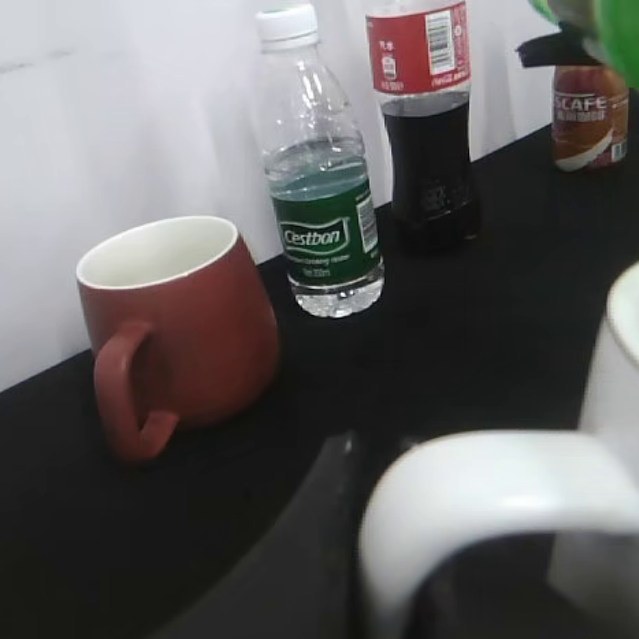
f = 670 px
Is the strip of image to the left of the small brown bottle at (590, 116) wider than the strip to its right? yes
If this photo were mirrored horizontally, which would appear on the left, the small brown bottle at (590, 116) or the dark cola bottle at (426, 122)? the small brown bottle
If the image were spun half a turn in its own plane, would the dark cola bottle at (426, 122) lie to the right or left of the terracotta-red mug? left
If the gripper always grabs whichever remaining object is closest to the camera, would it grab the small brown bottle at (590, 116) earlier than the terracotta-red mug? no
